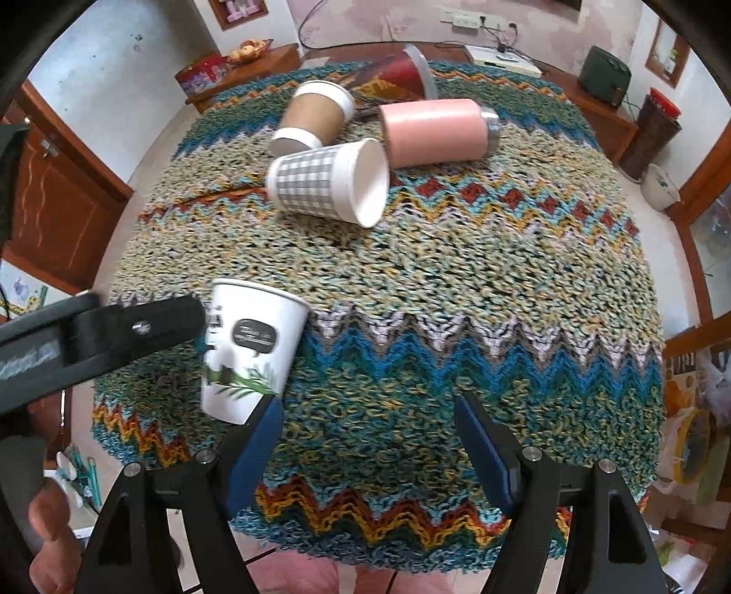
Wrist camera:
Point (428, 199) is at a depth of twenty-three centimetres.
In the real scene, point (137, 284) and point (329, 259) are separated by twenty-six centimetres, point to point.
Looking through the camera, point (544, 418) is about seventeen centimetres away.
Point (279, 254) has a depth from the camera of twenty-three centimetres.
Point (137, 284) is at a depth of twenty-six centimetres.
